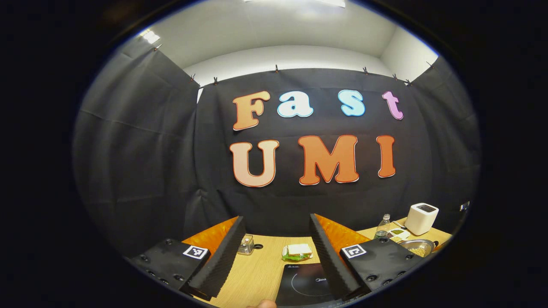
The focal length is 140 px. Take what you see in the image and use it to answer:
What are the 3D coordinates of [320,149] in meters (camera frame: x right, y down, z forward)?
(0.283, -0.038, 0.771)

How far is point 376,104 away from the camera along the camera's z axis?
74.3 centimetres

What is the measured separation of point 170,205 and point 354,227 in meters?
1.080

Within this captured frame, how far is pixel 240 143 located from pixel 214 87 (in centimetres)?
73.8

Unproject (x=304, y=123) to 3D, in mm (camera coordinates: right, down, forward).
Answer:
(201, -229, 831)

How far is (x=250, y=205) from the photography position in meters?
0.822

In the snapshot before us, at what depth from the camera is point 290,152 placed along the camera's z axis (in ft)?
2.677

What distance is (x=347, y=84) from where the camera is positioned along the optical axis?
0.828m

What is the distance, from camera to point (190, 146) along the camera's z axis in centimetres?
82.9

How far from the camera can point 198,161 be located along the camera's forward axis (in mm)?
851

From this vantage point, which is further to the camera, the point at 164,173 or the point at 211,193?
the point at 211,193

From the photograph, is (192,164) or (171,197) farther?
(192,164)

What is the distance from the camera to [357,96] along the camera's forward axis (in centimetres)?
78.7

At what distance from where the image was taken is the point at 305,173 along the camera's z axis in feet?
2.526

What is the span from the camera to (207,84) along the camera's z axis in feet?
3.685

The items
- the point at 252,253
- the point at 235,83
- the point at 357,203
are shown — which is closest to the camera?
the point at 252,253

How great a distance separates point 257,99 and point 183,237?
1178 millimetres

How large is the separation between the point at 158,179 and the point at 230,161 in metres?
0.503

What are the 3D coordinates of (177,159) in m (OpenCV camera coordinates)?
(-0.576, 0.028, 0.676)

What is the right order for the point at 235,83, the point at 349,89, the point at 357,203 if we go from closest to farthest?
the point at 357,203, the point at 349,89, the point at 235,83

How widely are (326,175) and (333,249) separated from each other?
0.721 m

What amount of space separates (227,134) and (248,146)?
209 millimetres

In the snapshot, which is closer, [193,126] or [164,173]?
[164,173]
